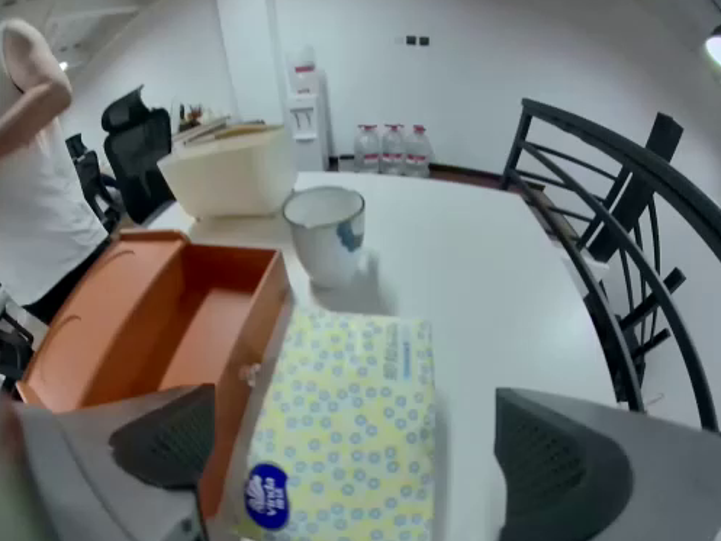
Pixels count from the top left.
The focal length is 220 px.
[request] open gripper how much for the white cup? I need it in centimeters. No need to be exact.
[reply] about 6 cm
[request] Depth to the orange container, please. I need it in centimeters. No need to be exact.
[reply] about 21 cm
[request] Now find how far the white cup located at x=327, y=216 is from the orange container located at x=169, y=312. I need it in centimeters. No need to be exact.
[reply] about 22 cm
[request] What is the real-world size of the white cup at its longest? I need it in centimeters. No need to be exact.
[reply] about 11 cm
